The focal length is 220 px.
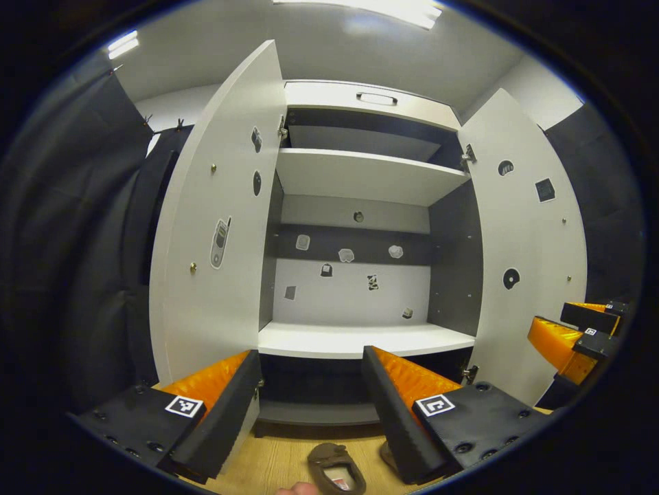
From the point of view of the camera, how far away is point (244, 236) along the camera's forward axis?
26.9 cm

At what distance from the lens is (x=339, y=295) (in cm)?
65.8

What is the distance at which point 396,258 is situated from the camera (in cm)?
68.0

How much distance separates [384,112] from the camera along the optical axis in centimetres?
45.2

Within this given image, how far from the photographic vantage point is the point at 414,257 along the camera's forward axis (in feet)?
2.25

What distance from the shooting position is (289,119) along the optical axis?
0.50 metres

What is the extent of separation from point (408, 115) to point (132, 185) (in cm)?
109.3

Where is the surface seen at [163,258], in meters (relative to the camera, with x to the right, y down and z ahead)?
(-0.105, 0.007, 0.110)

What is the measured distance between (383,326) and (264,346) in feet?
1.24

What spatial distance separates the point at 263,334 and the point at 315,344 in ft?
0.40

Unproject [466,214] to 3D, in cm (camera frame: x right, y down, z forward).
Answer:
(35.9, -9.7, 48.7)

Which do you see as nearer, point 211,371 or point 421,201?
point 211,371

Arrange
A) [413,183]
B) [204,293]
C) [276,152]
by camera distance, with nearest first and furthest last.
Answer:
[204,293] < [276,152] < [413,183]

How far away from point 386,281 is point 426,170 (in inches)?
15.48

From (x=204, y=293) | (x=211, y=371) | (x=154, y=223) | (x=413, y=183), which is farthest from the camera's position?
(x=154, y=223)

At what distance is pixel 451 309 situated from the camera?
519 mm

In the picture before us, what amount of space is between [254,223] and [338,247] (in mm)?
387

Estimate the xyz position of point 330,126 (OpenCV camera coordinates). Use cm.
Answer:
(1.1, -38.7, 53.5)

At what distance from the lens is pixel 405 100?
46.2 centimetres

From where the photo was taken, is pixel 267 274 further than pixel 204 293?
Yes

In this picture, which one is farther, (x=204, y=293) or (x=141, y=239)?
(x=141, y=239)

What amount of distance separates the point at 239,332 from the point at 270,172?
31.8 centimetres

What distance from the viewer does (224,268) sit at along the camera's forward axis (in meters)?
0.21
